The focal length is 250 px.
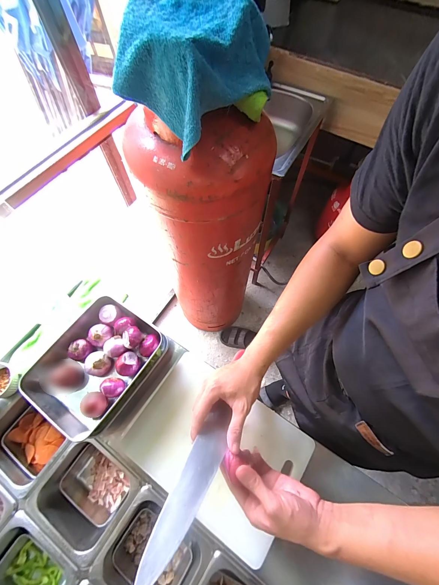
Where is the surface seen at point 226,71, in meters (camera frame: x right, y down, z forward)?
(0.012, -0.378, 0.423)

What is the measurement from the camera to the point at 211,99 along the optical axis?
417 millimetres

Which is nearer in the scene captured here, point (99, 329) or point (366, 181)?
point (366, 181)

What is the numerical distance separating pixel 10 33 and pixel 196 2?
1.571 meters

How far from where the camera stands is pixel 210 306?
3.539 feet

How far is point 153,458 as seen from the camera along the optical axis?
50.8 centimetres

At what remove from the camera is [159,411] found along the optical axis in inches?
21.59

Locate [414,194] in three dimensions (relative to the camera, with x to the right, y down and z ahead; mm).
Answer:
(181, -91, 229)

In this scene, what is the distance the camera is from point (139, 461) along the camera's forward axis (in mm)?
511

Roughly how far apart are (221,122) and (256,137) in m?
0.090

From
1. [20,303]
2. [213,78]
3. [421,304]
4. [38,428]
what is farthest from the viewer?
[20,303]

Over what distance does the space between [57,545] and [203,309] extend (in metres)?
0.807

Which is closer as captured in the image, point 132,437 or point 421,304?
point 421,304

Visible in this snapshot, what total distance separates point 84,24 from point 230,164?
59.55 inches

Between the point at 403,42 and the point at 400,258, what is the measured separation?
5.278ft

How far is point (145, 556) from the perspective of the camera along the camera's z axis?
0.887 feet

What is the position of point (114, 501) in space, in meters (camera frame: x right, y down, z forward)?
(-0.237, 0.473, 0.559)

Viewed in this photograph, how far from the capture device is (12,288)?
3.327ft

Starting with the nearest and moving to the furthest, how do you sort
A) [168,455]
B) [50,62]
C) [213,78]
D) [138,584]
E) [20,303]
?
1. [138,584]
2. [213,78]
3. [168,455]
4. [20,303]
5. [50,62]

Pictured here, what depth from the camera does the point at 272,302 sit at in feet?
4.952

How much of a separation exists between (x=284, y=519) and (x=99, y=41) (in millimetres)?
2229

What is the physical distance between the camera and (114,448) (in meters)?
0.529
